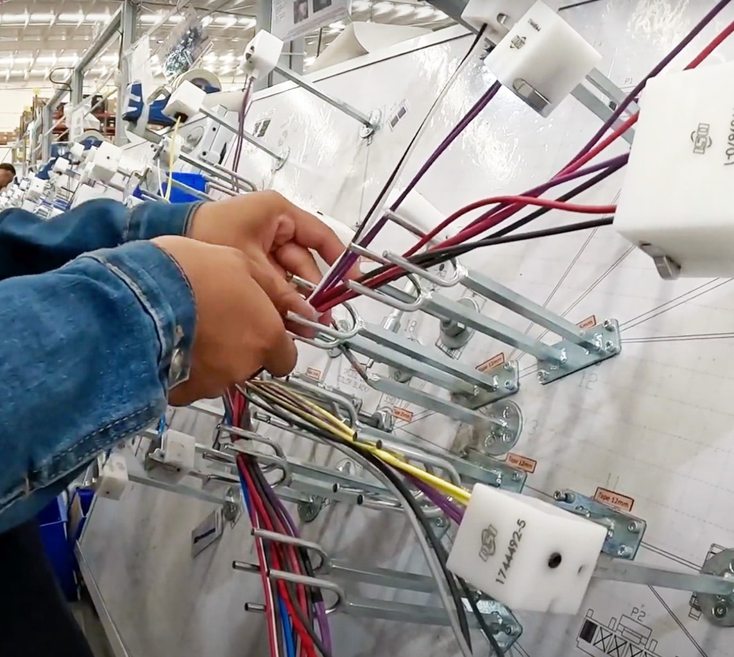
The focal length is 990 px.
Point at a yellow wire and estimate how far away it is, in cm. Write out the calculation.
Location: (351, 437)
Endpoints: (253, 382), (468, 500)
Apparent size = √((468 - 253)² + (500 - 382)²) = 245 px
Actual size ≈ 16.8 cm
Depth = focal length × actual size / apparent size = 990 × 16.8 / 245 = 67.9 cm
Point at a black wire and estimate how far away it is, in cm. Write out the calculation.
Location: (410, 144)
Endpoints: (355, 238), (485, 24)
Apparent size = √((485 - 355)² + (238 - 24)²) = 250 px
Actual size ≈ 17.6 cm
Depth = focal length × actual size / apparent size = 990 × 17.6 / 250 = 69.7 cm
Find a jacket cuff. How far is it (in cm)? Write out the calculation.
Location: (158, 301)
Endpoints: (131, 242), (188, 377)
Apparent size = √((188 - 131)² + (377 - 242)²) = 147 px
Actual size ≈ 8.2 cm
Depth = focal length × actual size / apparent size = 990 × 8.2 / 147 = 55.2 cm
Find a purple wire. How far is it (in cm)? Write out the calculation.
Location: (414, 181)
Endpoints: (315, 300), (498, 82)
Apparent size = √((498 - 315)² + (300 - 82)²) = 285 px
Actual size ≈ 20.4 cm
Depth = focal length × actual size / apparent size = 990 × 20.4 / 285 = 70.9 cm
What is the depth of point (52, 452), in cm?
51.9
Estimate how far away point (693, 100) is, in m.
0.527
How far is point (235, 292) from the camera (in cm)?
58.9
